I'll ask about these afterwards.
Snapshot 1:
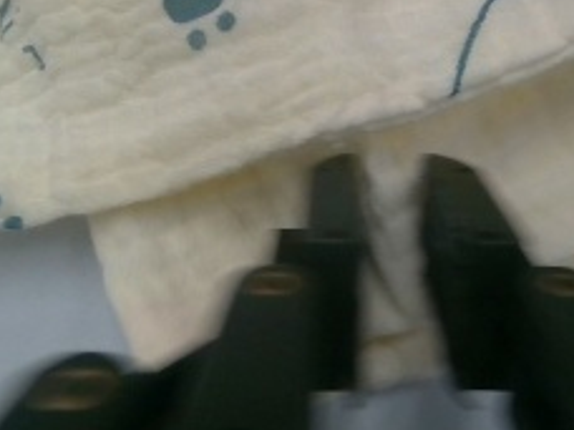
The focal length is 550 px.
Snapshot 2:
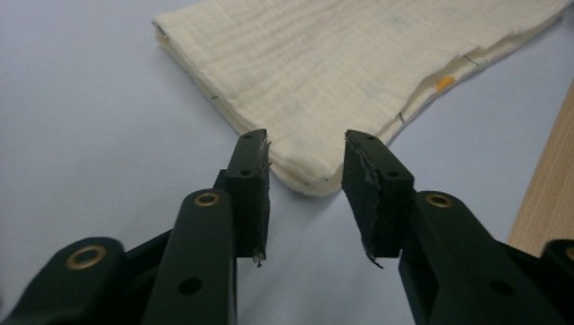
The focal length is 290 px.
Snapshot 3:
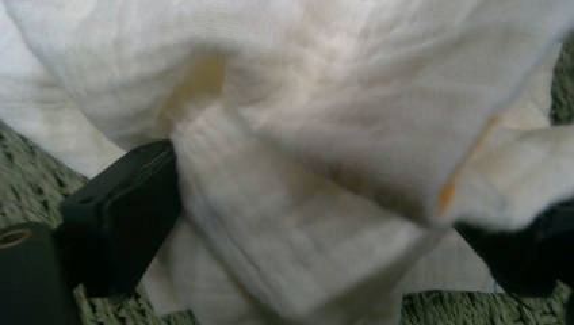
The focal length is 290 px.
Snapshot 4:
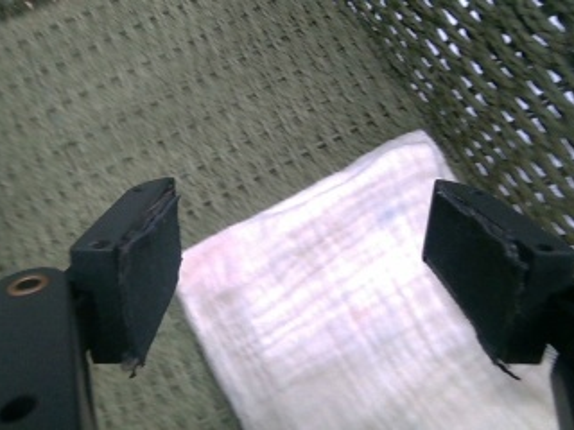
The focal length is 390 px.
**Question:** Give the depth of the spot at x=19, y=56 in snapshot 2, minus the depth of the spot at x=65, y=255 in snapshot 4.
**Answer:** -40 millimetres

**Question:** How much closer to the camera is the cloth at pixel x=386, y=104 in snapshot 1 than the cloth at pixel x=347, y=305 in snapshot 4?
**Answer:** 76 millimetres

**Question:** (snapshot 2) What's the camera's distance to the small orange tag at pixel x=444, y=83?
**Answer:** roughly 190 millimetres

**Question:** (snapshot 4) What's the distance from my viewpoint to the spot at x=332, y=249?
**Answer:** roughly 179 millimetres

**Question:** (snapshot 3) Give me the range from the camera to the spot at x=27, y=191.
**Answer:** roughly 105 millimetres

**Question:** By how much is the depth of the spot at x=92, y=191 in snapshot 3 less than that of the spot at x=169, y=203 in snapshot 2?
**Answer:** 63 millimetres

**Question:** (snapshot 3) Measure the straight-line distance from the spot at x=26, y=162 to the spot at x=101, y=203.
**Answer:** roughly 62 millimetres

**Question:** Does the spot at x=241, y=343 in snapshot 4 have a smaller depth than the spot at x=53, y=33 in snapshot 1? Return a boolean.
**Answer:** false

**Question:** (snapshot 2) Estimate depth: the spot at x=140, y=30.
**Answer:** roughly 184 millimetres

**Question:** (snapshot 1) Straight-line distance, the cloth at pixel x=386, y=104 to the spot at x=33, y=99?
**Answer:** roughly 72 millimetres

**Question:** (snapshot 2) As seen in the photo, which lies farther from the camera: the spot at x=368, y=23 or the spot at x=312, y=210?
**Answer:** the spot at x=368, y=23

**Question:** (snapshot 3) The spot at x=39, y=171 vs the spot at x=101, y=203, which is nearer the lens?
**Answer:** the spot at x=101, y=203

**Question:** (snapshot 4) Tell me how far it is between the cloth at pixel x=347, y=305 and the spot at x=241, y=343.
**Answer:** roughly 50 millimetres

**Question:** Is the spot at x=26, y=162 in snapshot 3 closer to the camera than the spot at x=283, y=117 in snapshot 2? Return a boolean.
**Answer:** true

